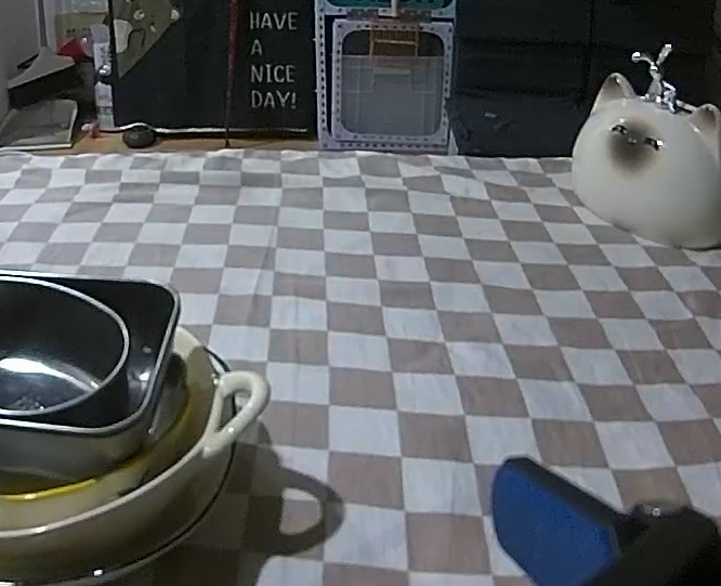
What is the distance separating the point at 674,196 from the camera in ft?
2.065

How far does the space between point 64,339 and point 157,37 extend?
1972mm

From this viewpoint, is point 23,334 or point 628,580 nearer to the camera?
point 628,580

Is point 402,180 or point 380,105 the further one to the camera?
point 380,105

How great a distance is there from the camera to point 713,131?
62.9 cm

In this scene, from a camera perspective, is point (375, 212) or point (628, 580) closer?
point (628, 580)

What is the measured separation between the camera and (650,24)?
1944 millimetres

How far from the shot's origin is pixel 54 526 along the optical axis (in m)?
0.275

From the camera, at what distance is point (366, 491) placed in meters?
0.408

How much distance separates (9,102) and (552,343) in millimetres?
2243

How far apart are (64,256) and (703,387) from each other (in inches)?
19.09

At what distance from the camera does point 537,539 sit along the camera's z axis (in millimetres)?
120

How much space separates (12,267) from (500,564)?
1.439ft

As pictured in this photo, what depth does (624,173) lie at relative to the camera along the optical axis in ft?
2.122

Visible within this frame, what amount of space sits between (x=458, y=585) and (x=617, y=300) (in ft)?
0.994

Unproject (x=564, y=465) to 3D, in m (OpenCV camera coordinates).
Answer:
(0.114, 0.094, 0.429)

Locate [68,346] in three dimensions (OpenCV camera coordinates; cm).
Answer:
(-13.2, 2.5, 35.0)

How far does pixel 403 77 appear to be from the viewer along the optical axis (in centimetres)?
209.6

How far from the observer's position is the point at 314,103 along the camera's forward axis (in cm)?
218.2

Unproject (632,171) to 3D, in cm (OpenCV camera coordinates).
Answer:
(23.0, -9.9, 64.3)

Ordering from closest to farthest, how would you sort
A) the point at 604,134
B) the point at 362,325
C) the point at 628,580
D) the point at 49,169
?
the point at 628,580 < the point at 362,325 < the point at 604,134 < the point at 49,169

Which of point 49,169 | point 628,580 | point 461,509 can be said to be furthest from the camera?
point 49,169

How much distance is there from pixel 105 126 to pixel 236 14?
55.6cm
